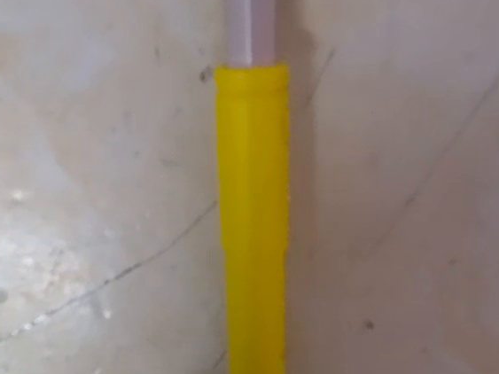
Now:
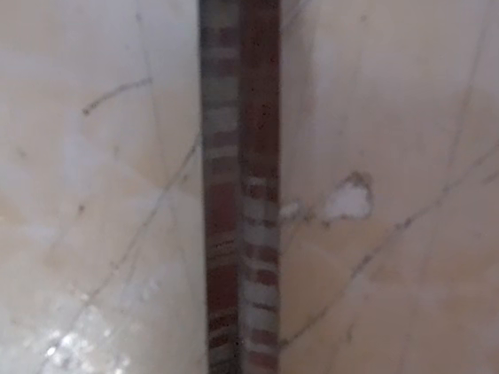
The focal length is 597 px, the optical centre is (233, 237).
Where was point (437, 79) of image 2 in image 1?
out of view
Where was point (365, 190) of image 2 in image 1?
out of view
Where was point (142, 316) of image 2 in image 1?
out of view
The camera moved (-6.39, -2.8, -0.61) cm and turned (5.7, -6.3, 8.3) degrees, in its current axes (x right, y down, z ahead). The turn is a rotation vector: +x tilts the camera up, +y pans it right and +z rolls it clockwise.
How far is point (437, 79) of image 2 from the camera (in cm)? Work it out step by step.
In image 1: out of view, so can't triangulate
Depth by eye ≈ 7.9 cm
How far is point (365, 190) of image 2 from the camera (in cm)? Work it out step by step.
In image 1: out of view, so can't triangulate
Depth by eye ≈ 8.3 cm
